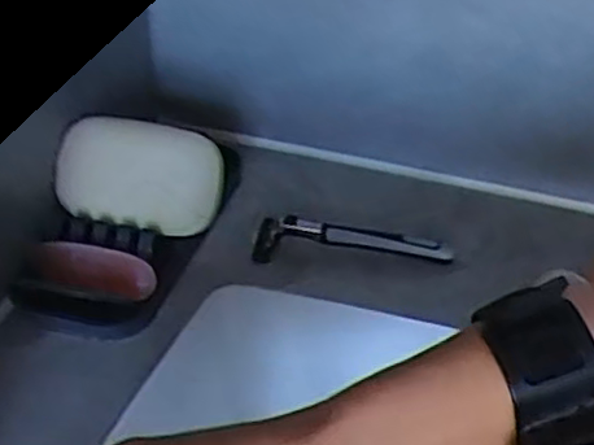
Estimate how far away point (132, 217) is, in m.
0.42
